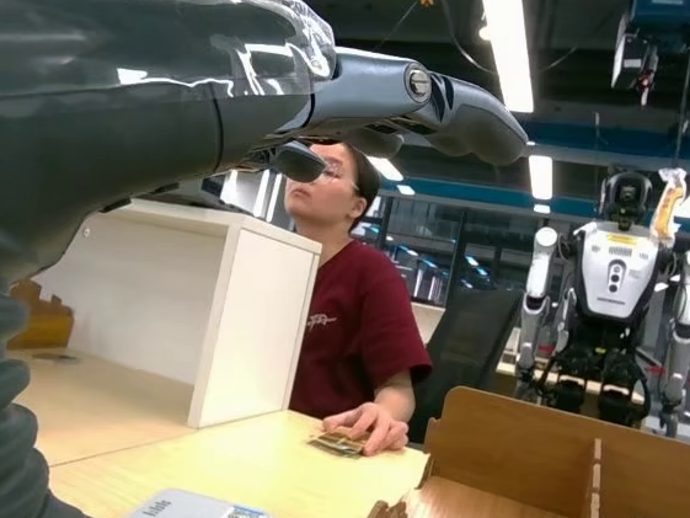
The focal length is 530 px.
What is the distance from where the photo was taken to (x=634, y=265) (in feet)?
6.45

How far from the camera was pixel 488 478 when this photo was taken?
12.47 inches

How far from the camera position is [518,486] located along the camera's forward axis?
1.016 ft

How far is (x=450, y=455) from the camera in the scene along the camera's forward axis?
32.7 cm

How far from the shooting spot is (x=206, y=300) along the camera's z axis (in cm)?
79.5

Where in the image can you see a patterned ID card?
(336, 442)

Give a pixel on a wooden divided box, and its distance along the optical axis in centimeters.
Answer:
(525, 442), 31.2 centimeters

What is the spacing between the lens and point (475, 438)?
323mm
